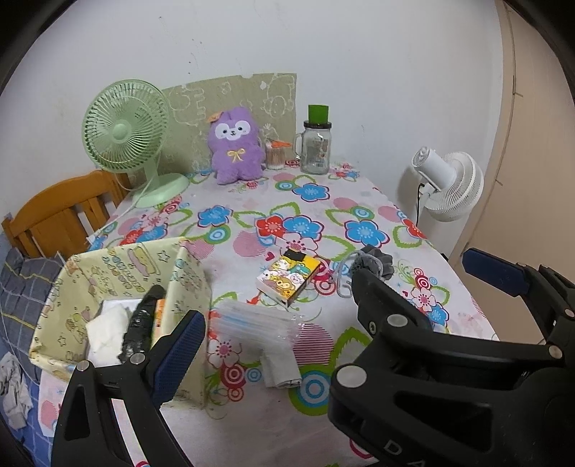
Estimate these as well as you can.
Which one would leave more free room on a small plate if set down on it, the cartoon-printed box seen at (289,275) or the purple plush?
The cartoon-printed box

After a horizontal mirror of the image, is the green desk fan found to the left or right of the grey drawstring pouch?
Right

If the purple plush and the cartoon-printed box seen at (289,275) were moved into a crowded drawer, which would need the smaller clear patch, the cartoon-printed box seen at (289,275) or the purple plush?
The cartoon-printed box

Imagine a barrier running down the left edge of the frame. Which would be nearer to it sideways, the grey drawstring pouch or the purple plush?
The purple plush

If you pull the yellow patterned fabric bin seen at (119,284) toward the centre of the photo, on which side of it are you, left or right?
Right

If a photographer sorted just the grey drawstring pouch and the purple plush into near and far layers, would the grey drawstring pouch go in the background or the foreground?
The foreground

